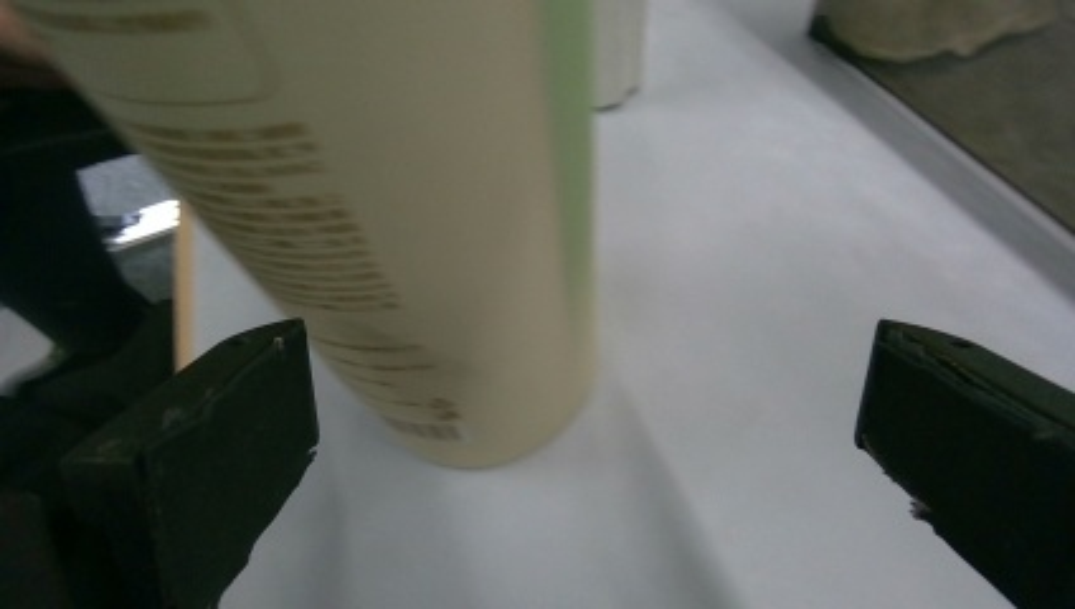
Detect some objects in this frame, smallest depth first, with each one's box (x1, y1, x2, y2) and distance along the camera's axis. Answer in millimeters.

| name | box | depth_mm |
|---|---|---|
| cream cylindrical bottle | [15, 0, 593, 467] | 81 |
| white container | [593, 0, 647, 109] | 229 |

